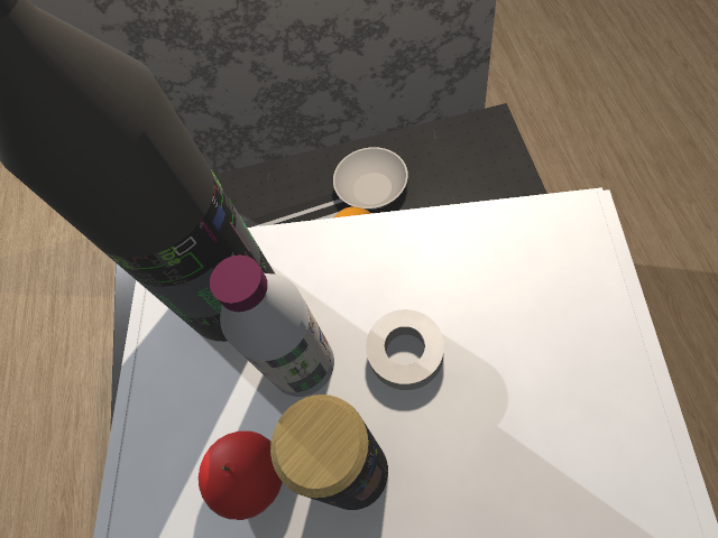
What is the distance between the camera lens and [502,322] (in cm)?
43.4

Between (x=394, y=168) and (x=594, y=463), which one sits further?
(x=394, y=168)

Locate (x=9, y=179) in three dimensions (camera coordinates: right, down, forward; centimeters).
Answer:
(-143.3, -36.6, 216.6)

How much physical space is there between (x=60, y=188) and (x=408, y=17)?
816mm

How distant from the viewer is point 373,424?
0.411 meters

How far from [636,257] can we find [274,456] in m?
1.649

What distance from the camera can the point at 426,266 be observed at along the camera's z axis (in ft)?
1.530

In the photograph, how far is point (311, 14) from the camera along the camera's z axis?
2.910ft

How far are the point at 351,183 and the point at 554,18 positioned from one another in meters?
1.721

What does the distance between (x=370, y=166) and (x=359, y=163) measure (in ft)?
0.068

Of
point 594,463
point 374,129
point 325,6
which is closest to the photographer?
point 594,463

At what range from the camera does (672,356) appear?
1497 mm

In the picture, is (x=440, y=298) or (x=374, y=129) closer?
(x=440, y=298)

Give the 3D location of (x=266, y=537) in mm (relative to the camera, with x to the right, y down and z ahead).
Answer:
(-67, 195, 384)

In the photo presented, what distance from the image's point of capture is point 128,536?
397 mm

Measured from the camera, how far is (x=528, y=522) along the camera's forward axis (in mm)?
366

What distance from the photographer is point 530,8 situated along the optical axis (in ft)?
7.259

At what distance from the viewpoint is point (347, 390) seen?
42.5 centimetres

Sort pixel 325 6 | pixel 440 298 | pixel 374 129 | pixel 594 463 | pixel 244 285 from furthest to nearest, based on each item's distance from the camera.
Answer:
pixel 374 129 > pixel 325 6 > pixel 440 298 > pixel 594 463 > pixel 244 285

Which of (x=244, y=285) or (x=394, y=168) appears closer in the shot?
(x=244, y=285)

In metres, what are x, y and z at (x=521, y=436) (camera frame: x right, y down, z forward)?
(0.120, 0.124, 0.392)

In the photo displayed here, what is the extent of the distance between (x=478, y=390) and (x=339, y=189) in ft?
1.828

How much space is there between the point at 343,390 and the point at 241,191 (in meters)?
0.624
